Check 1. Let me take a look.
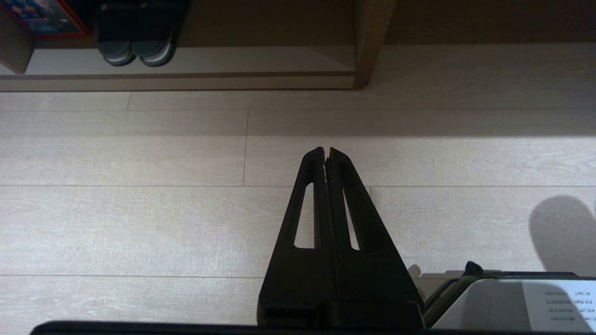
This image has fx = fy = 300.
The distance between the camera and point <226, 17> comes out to 74.7 cm.
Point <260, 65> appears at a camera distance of 70.2 cm.
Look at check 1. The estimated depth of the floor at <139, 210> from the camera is 68.2 cm.
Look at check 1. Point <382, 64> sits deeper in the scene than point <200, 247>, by 12.5 cm.
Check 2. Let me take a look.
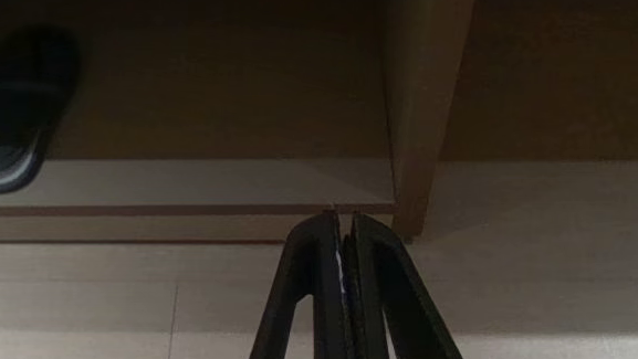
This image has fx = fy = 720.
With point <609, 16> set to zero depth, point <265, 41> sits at -15.9 cm.
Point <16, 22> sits 104.9 cm from the camera.
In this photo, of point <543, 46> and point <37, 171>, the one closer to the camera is point <37, 171>.
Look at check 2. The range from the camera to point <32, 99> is 90.2 cm.
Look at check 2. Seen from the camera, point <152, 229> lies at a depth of 86.9 cm.
